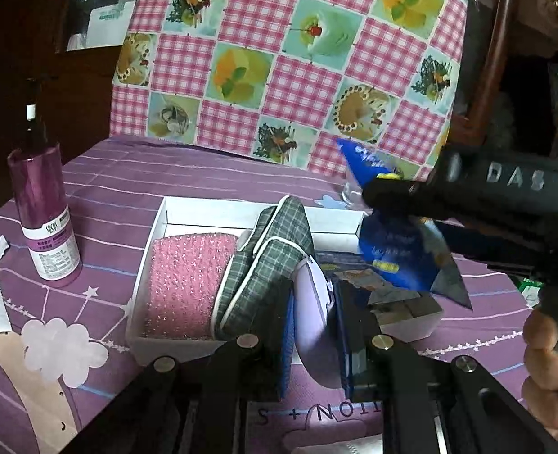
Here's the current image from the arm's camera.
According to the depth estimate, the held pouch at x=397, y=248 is 12.7 centimetres from the camera.
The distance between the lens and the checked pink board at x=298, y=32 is 39.9 centimetres.
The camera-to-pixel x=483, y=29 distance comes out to 38.6 centimetres.
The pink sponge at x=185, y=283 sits 22.0 centimetres from the camera.
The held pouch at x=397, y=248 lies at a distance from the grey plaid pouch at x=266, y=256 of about 9.5 centimetres.
